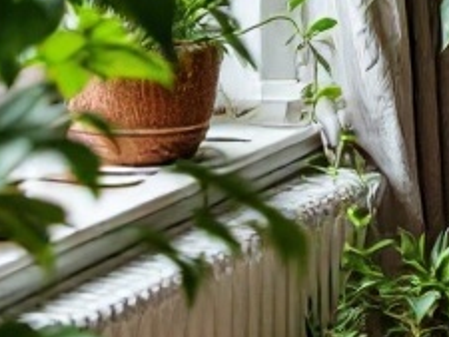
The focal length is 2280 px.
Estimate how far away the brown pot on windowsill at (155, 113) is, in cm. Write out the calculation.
Endpoints: (72, 132), (218, 79)
Actual span ≈ 19.2 cm
Span in the image = √((218 − 72)² + (132 − 79)²) = 155 px
Distance from the camera = focal length × actual span / span in the image = 2280 × 19.2 / 155 = 282.4 cm
